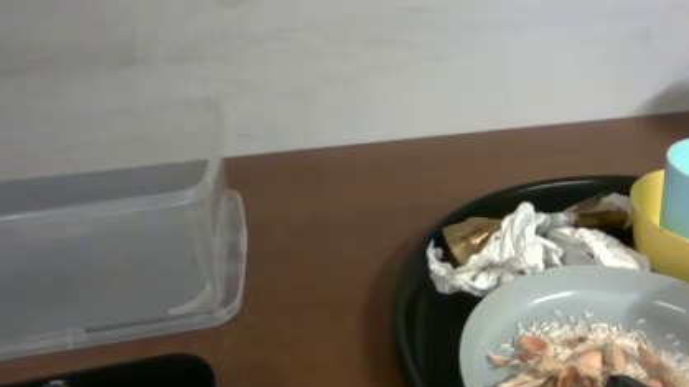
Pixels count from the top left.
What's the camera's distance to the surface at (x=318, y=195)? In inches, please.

about 20.7 in

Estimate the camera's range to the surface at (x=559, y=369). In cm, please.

about 28.7 cm

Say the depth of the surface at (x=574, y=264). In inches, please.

about 13.9 in

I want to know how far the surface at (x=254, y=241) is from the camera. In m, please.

about 0.457 m

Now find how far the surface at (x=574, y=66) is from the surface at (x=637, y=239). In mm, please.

about 302 mm

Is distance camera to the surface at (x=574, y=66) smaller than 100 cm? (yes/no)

yes

